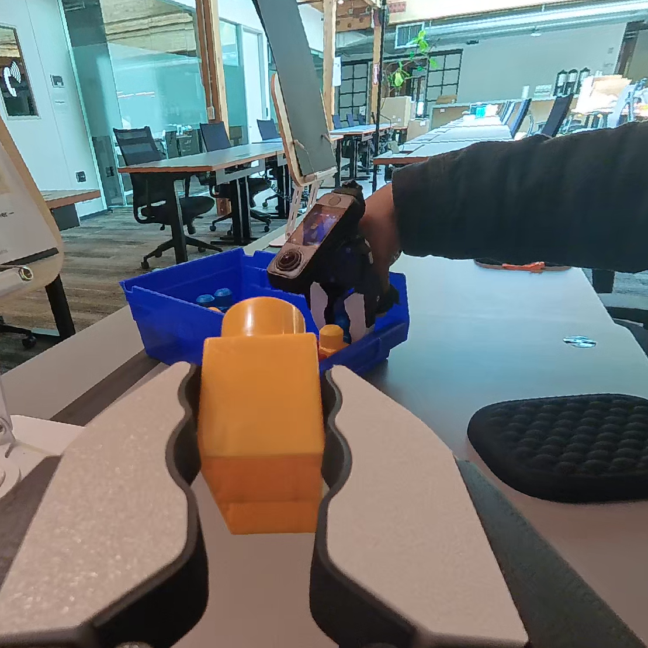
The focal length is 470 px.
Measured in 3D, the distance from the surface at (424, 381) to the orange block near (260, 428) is 45.9cm.
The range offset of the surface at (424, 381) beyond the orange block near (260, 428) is 43.9cm.
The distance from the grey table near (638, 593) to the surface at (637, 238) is 30.0cm.
